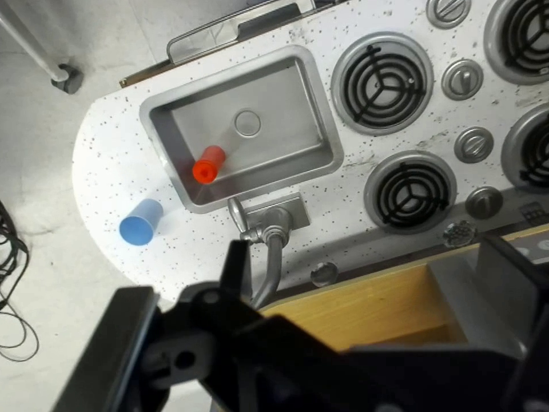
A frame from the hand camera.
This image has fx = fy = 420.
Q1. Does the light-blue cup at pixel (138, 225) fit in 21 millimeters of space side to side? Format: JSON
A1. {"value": false}

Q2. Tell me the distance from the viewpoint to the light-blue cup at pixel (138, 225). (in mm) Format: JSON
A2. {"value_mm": 556}

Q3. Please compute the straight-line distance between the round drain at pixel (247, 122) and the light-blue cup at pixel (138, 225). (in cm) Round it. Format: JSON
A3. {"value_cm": 22}

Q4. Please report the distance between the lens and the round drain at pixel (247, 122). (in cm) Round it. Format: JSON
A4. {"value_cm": 64}

